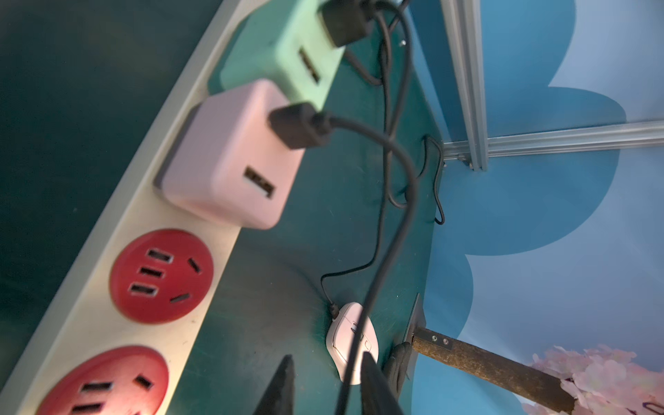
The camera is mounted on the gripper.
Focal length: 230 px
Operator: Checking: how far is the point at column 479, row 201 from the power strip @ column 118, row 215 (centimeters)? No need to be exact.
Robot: About 67 centimeters.
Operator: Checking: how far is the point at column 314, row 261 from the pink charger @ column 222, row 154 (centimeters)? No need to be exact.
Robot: About 16 centimeters.
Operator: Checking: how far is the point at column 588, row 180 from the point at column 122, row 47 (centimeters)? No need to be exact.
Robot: About 73 centimeters.
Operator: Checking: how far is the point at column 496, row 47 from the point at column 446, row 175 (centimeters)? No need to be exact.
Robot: About 32 centimeters.
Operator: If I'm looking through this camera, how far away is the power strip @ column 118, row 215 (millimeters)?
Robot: Approximately 83 millimeters.
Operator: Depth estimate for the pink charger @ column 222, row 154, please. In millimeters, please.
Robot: Approximately 65 millimeters.
